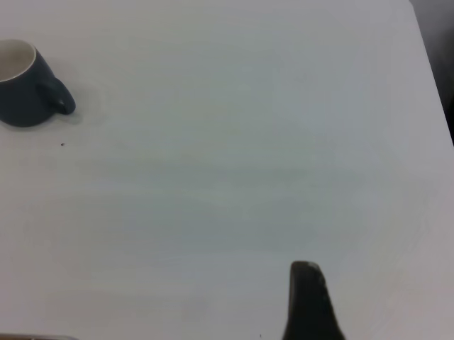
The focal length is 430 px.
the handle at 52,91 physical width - 1.3 inches
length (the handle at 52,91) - 2.1 inches
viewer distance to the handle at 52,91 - 21.8 inches
